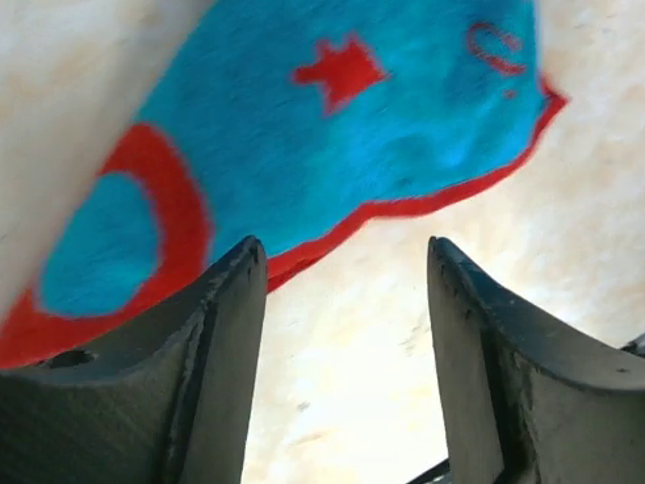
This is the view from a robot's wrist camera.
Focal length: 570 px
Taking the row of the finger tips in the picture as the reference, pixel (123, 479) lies below it.
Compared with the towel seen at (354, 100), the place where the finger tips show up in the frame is lower.
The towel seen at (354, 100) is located 58 mm from the end effector's fingertips.
